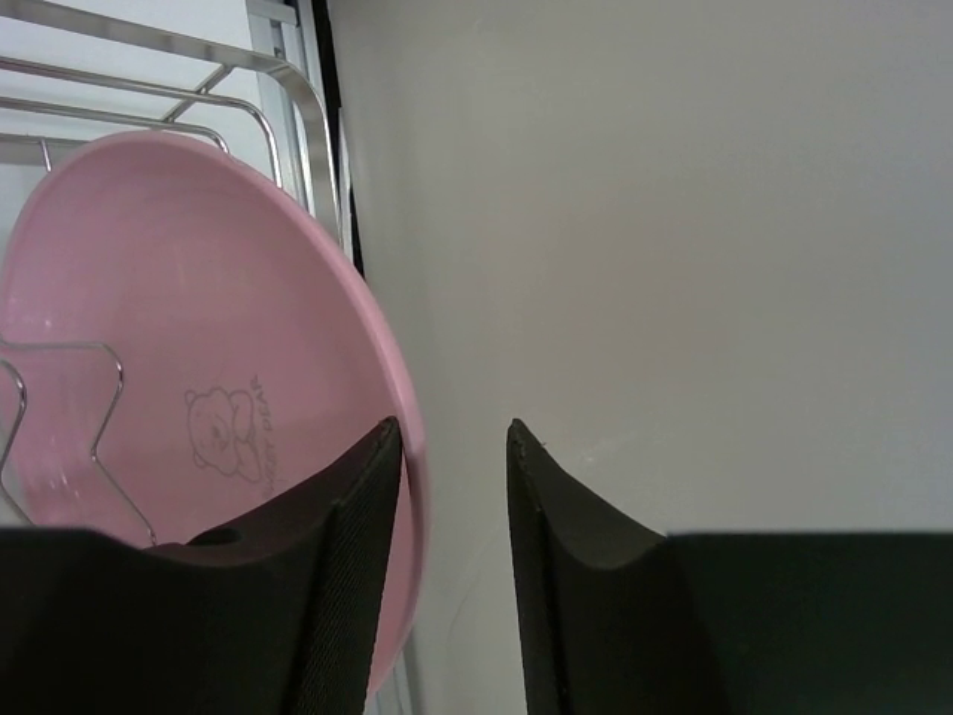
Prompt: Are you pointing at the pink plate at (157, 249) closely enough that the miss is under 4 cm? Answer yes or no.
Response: no

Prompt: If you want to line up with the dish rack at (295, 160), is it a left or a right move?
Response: left

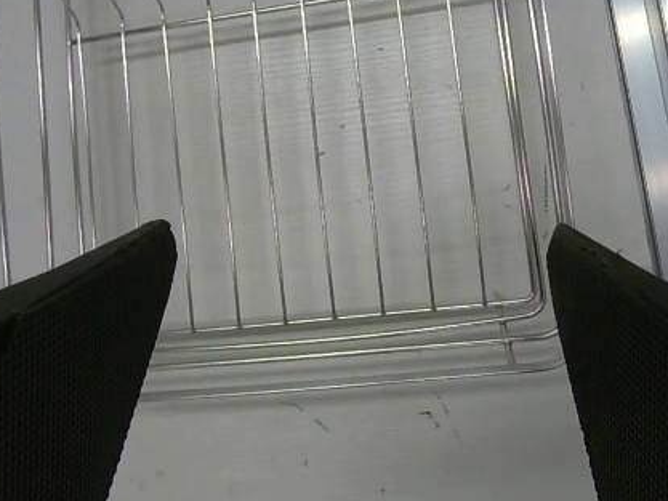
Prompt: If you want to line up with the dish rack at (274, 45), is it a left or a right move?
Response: left

